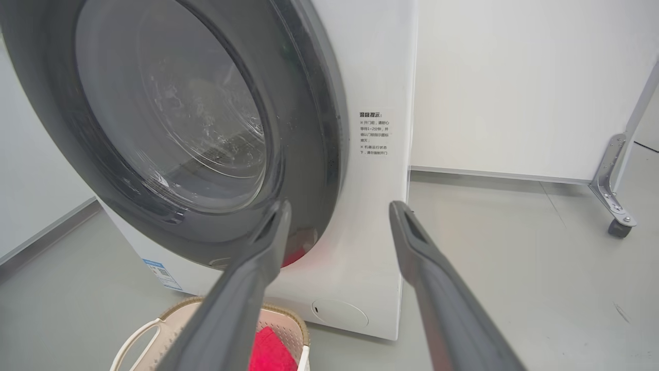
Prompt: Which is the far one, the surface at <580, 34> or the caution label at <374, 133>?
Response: the surface at <580, 34>

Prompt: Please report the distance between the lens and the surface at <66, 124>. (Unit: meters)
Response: roughly 0.337m

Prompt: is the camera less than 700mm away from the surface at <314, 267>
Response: yes

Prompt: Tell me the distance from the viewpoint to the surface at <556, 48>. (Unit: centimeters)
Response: roughly 56.2cm

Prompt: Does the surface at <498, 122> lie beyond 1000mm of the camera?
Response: no

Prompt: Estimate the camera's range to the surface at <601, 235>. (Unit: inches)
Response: roughly 24.5in

